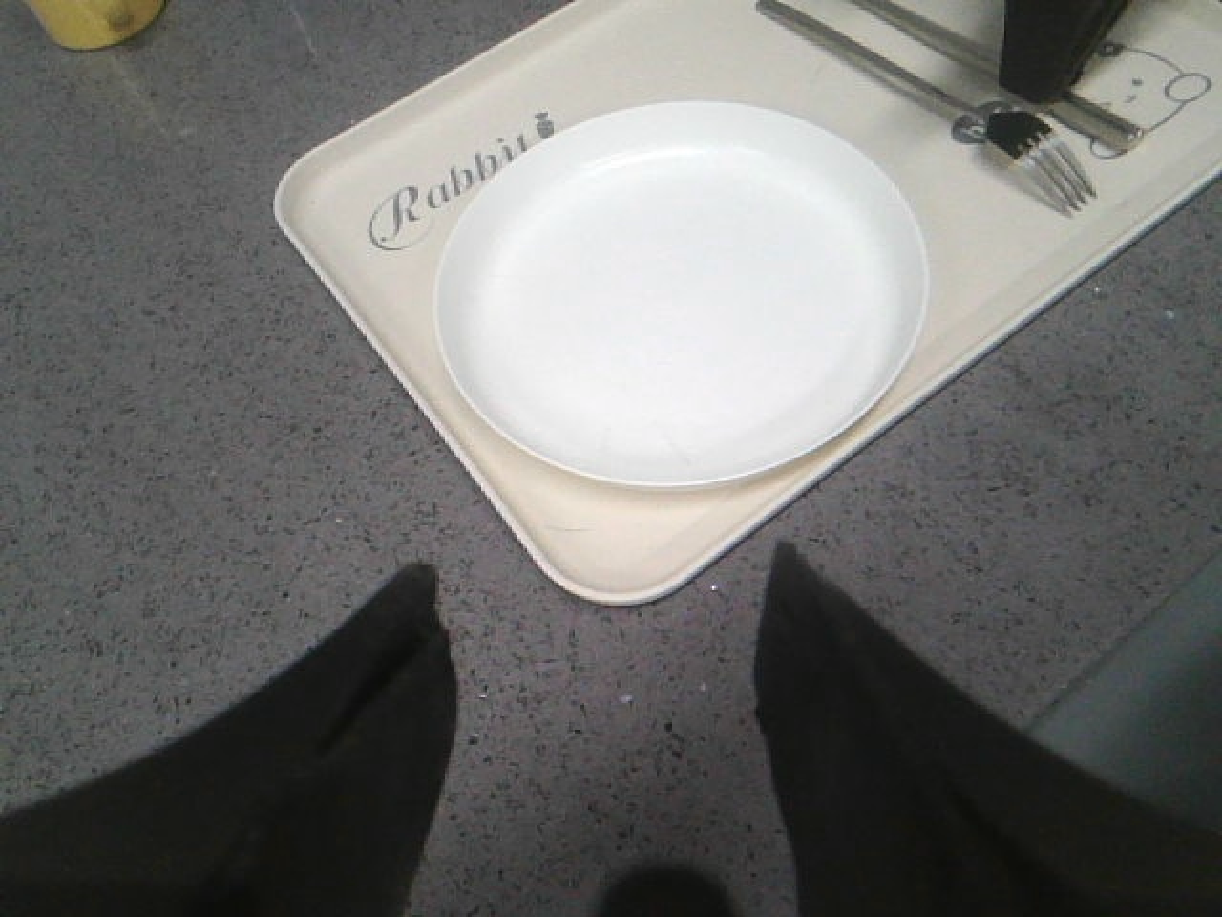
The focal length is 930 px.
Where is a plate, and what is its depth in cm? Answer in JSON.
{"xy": [684, 287], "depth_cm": 36.5}
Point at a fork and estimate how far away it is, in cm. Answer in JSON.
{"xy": [1003, 125], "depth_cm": 37.8}
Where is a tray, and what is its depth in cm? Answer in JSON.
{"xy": [371, 201], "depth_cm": 41.6}
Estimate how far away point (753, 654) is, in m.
0.29
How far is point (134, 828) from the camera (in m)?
0.07
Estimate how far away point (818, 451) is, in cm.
31.9
